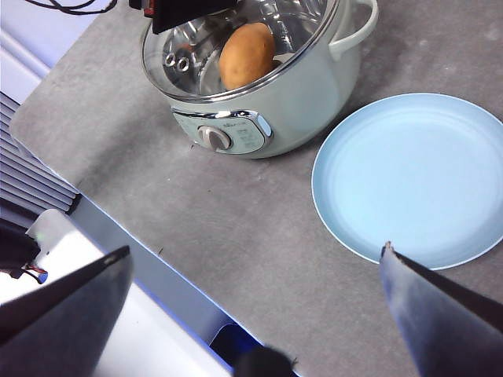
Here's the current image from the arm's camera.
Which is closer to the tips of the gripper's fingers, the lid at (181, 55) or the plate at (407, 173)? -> plate
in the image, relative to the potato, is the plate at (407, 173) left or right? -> right
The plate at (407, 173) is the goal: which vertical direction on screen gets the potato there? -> down
